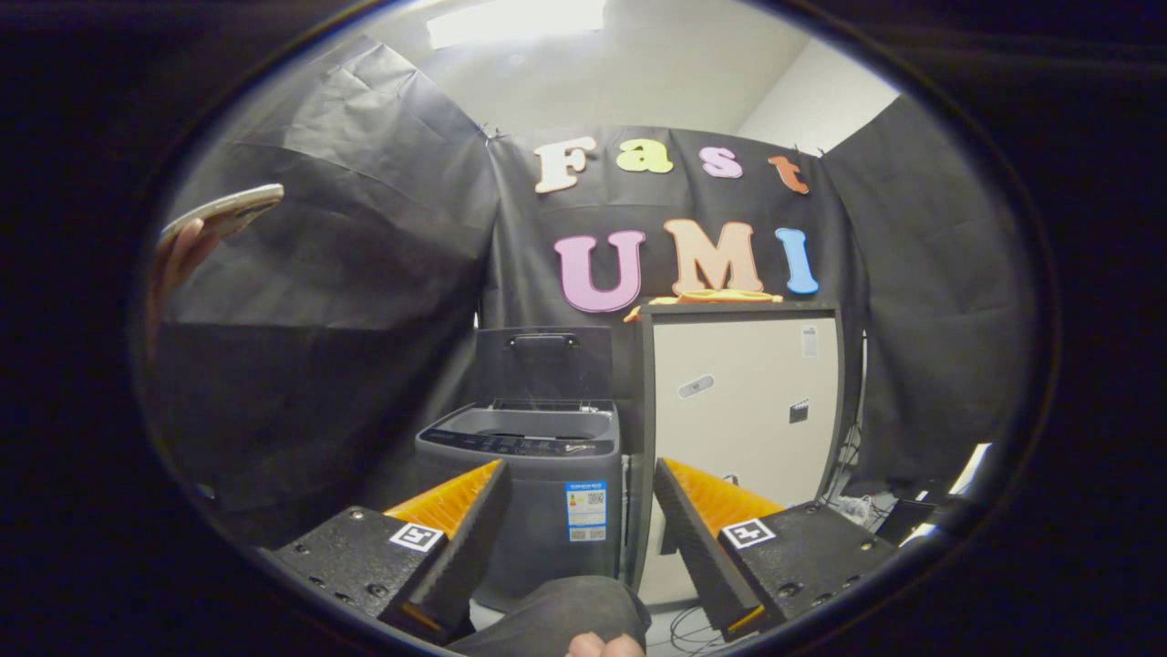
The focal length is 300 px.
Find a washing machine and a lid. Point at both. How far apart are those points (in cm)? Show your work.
Washing machine: pixel (541, 421), depth ≈ 67.2 cm
Lid: pixel (541, 363), depth ≈ 71.1 cm
Gap in the image plane ≈ 15.3 cm
Depth gap = 71.1 − 67.2 = 3.9 cm
Straight-line distance = √(gap in the image plane² + depth gap²) = √(15.3² + 3.9²) = 15.8 cm
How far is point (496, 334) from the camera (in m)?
0.72
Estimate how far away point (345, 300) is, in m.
0.42
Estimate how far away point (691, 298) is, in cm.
41.8
